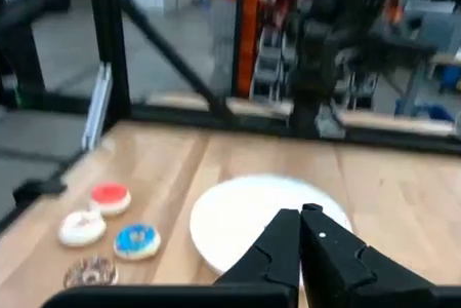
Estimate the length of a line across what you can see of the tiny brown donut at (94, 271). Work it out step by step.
True size ≈ 4.6 cm
Edges: (67, 272), (116, 269)
Apparent size = √((116 − 67)² + (272 − 269)²) = 49 px
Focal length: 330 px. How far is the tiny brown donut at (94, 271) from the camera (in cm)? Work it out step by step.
Distance from the camera = focal length × true size / apparent size = 330 × 4.6 / 49 = 31.0 cm
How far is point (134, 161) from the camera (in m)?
0.52
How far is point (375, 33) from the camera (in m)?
0.42
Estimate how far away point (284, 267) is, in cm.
6.5
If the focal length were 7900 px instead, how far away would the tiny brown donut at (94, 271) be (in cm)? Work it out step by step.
Distance from the camera = focal length × true size / apparent size = 7900 × 4.6 / 49 = 741.6 cm
